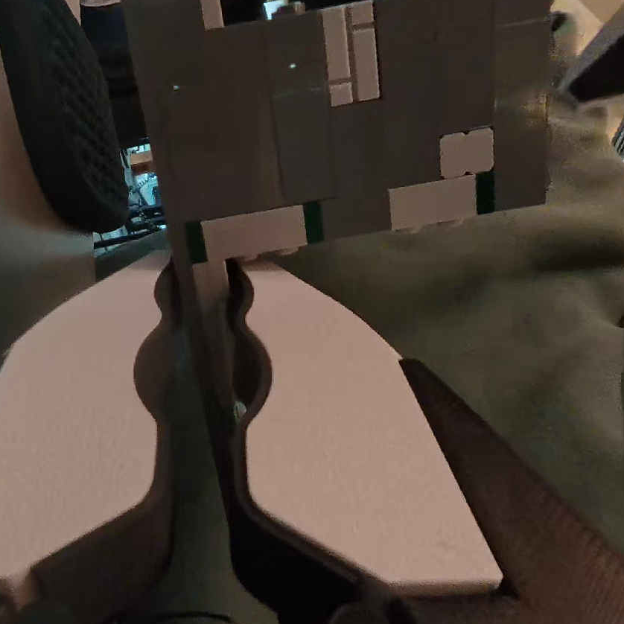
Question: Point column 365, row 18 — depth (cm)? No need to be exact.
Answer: 10 cm

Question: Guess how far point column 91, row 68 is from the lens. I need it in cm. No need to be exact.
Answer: 34 cm

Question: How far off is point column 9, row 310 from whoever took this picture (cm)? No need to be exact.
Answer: 18 cm

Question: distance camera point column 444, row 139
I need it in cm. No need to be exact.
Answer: 11 cm

